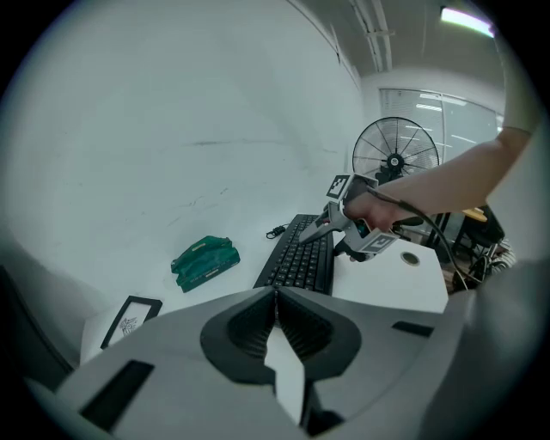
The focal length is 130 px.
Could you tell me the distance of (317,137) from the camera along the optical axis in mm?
574

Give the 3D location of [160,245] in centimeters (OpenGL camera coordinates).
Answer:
(-26.6, -5.9, -23.9)

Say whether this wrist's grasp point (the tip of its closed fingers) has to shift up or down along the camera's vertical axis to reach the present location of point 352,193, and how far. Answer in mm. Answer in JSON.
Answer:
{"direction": "up", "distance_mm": 100}

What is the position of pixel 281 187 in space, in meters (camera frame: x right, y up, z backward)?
(0.023, 0.121, -0.481)

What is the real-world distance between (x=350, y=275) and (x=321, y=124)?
715 mm

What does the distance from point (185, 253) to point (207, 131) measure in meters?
0.29

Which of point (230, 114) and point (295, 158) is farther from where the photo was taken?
point (295, 158)

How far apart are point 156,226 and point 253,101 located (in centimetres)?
41.8

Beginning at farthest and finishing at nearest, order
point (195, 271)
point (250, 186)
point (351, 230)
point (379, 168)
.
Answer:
1. point (379, 168)
2. point (250, 186)
3. point (195, 271)
4. point (351, 230)

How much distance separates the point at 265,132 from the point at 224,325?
45.5 centimetres

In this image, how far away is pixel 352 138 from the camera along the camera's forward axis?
963 millimetres

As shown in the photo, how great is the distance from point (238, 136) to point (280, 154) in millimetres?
172

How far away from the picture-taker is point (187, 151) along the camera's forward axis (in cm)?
23.5

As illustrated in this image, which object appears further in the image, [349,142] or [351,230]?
[349,142]

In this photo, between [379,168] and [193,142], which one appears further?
[379,168]

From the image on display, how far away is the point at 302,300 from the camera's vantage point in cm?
7.8

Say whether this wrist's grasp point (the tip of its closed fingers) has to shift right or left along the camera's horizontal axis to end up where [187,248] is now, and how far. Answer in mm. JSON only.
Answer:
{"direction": "left", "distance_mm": 220}

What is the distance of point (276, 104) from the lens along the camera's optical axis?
1.175ft

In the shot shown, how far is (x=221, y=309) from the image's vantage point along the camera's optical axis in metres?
0.06

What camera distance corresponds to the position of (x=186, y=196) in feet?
0.85

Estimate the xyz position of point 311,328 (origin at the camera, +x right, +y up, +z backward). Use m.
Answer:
(0.022, -0.066, -0.063)

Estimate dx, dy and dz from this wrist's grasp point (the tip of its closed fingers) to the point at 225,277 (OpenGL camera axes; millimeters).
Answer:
(-135, -93, -192)

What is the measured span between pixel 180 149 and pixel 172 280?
1.034ft

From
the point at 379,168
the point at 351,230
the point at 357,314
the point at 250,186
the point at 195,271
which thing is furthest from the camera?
the point at 379,168

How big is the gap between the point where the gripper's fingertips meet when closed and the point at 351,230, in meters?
0.14

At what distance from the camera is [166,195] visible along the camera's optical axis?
0.23 m

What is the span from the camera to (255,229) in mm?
431
